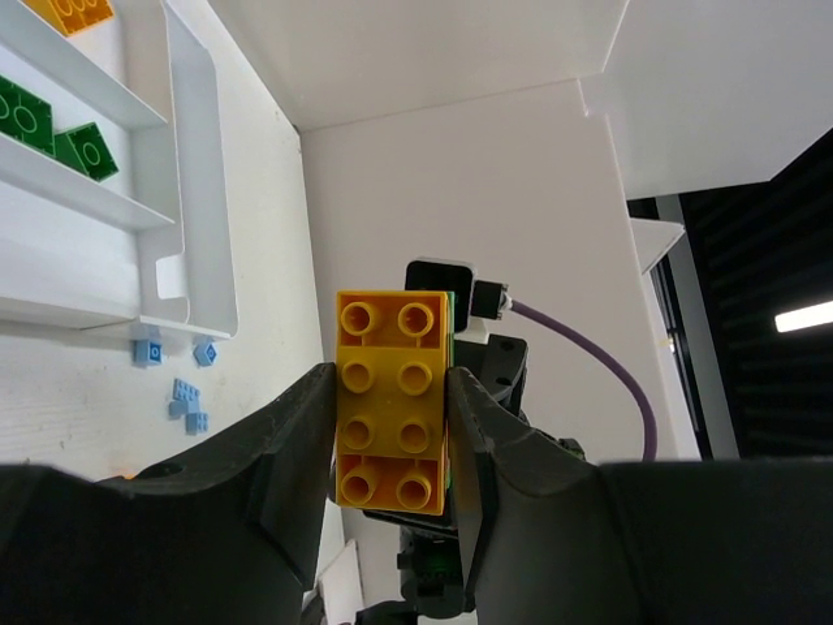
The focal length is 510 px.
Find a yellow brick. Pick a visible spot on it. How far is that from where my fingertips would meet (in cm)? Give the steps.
Where the fingertips would meet: pixel (399, 375), depth ≈ 14.9 cm
Yellow brick: pixel (392, 358), depth ≈ 14.0 cm
Forward = object depth − fingertip depth = 14.0 − 14.9 = -0.9 cm
Right of the fingertips ≈ -0.1 cm
Down from the fingertips ≈ -0.6 cm
Distance = √(forward² + right² + down²) = √((-0.9)² + (-0.1)² + (-0.6)²) = 1.1 cm
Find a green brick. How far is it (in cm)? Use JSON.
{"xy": [82, 150], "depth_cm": 29.7}
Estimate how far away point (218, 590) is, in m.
0.063
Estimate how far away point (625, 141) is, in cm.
113.2
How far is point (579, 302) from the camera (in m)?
0.842
